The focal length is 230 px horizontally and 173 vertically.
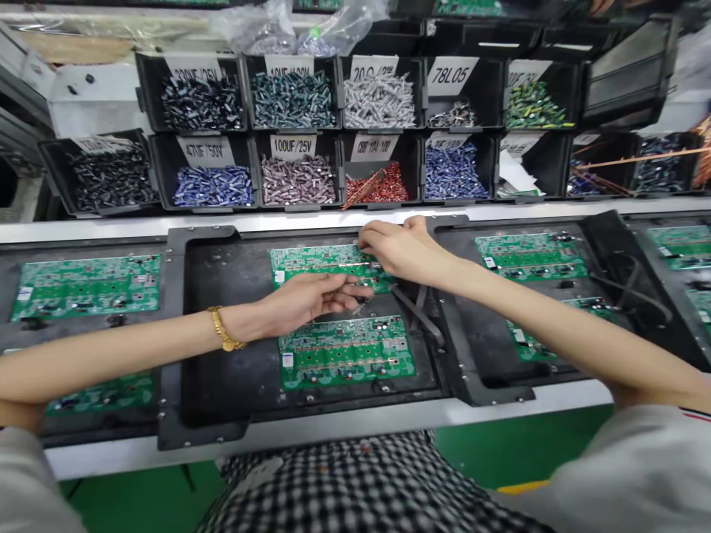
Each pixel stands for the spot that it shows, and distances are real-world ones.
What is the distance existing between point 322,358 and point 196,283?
0.670 ft

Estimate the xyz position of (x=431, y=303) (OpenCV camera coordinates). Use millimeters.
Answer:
(91, 61, 308)

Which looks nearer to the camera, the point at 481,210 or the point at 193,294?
the point at 193,294

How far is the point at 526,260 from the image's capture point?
39.5cm

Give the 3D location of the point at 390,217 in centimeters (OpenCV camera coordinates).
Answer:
(4.9, -9.6, 36.1)

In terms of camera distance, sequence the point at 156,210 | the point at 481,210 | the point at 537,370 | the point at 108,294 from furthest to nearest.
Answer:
the point at 481,210, the point at 537,370, the point at 156,210, the point at 108,294

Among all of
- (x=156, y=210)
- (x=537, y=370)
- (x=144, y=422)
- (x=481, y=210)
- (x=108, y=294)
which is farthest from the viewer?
(x=481, y=210)

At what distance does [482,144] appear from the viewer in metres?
0.396

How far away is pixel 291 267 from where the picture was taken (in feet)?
0.994

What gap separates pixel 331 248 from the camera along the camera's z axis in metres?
0.326

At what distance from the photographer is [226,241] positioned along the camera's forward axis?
295 mm

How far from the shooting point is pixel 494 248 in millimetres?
389

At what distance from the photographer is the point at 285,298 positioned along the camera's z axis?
205 mm

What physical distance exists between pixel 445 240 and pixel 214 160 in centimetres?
37.8

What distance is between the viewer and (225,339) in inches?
7.20

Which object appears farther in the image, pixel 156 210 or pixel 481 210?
pixel 481 210

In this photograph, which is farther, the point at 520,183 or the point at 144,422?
the point at 520,183

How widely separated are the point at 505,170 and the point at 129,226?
1.907ft

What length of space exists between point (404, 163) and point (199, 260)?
361 mm

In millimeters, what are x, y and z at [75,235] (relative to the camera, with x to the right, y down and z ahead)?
(-360, -53, 245)

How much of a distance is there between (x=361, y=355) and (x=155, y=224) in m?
0.358

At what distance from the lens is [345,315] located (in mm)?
302

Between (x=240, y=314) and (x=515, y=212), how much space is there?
0.446m
